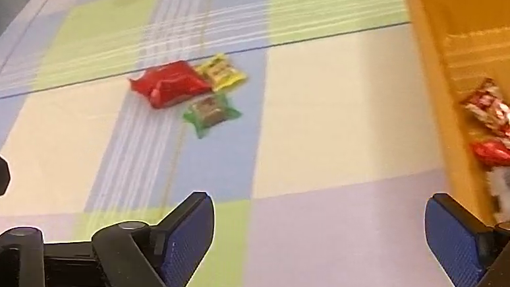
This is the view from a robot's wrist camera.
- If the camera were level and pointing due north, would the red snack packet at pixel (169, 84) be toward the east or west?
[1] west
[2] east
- [1]
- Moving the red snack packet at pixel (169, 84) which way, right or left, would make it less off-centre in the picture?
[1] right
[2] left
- [1]
